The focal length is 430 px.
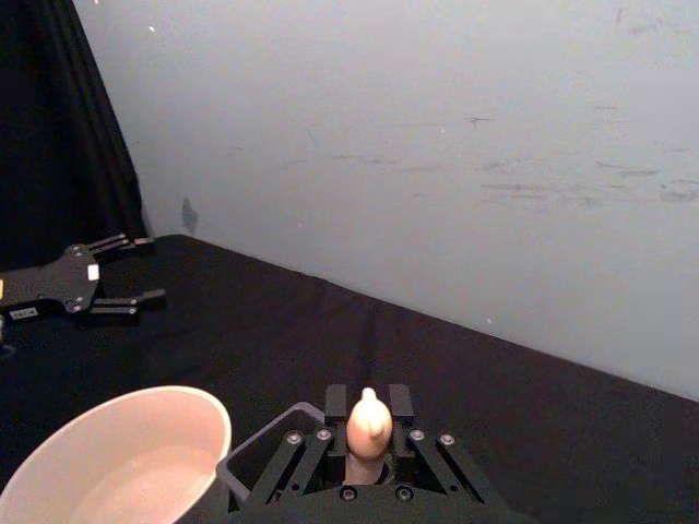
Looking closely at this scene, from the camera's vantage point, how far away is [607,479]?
0.289m

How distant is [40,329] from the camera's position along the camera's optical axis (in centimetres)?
57.7

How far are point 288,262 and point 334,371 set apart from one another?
0.915ft

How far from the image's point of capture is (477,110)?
37.9 cm

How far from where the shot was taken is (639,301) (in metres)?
0.348

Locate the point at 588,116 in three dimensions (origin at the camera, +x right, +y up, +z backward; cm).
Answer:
(18.3, 11.1, -32.3)

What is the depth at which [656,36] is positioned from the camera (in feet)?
0.917

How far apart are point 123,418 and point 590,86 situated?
420 millimetres

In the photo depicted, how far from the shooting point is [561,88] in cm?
32.8

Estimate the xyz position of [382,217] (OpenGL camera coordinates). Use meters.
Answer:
(0.042, 0.052, -0.504)

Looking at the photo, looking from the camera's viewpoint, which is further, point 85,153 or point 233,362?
point 85,153

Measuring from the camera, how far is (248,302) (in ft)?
1.893

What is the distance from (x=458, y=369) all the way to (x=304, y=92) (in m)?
0.359

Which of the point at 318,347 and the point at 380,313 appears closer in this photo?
the point at 318,347

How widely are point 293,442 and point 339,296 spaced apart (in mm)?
431

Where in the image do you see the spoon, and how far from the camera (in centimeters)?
(369, 420), 14.3 centimeters

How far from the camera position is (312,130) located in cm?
52.7

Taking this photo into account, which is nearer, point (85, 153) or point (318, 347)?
point (318, 347)
